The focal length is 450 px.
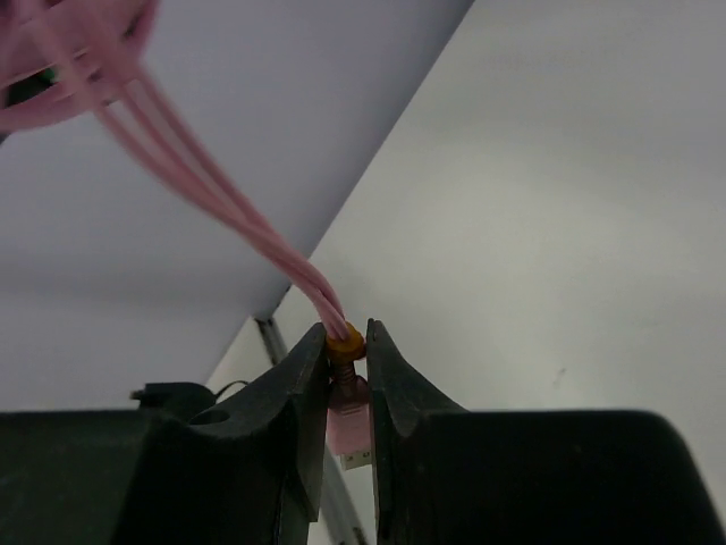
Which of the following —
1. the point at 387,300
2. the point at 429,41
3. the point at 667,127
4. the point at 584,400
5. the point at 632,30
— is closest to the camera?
the point at 584,400

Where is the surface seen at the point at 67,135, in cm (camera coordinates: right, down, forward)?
(-37.4, -17.6, 55.6)

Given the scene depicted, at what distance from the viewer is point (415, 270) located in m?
0.436

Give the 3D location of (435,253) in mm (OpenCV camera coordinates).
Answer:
(66, -21, 425)

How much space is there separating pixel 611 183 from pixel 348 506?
0.316 meters

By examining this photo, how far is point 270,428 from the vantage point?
0.067m

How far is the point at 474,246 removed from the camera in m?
0.385

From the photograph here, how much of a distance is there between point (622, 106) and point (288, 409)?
0.351m

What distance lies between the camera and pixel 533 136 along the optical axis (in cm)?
38.6

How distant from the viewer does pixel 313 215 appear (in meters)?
0.702

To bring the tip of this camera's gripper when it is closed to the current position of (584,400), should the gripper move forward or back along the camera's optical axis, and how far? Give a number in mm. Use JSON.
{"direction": "forward", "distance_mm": 104}

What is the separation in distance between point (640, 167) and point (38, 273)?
69.9 cm

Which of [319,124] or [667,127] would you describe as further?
[319,124]

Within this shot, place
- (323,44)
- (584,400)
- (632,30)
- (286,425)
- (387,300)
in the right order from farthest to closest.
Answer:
(323,44) → (387,300) → (632,30) → (584,400) → (286,425)

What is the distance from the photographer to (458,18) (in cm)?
66.4

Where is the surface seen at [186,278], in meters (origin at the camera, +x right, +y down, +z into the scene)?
(-0.269, 0.004, 0.673)

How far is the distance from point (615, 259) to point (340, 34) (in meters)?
0.510

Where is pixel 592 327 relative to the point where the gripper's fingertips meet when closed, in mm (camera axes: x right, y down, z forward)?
(142, 12, 119)

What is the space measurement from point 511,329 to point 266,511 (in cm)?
27.9

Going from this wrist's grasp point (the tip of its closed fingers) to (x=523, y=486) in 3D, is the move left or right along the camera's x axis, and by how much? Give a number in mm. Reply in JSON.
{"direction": "right", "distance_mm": 16}

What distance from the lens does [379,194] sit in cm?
57.3

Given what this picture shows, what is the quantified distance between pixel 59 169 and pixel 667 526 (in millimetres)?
694

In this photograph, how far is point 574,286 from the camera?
29.0cm

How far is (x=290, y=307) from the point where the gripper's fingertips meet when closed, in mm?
499

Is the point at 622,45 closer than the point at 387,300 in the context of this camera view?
Yes

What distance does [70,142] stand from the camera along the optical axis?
56.1 centimetres

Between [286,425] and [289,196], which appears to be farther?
[289,196]
